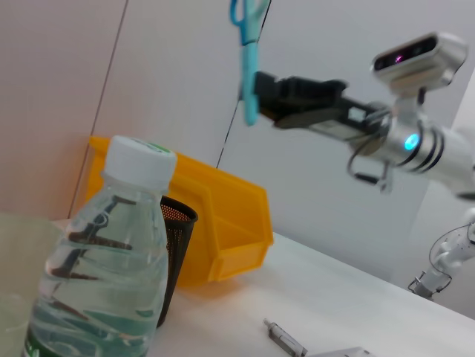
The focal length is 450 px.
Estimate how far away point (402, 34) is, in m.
0.829
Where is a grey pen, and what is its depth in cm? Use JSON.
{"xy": [279, 336], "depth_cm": 45.2}
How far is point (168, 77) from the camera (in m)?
0.705
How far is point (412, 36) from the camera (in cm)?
82.2
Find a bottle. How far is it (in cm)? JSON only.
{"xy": [98, 306], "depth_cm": 20.0}
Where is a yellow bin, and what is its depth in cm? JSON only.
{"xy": [231, 238], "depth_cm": 58.9}
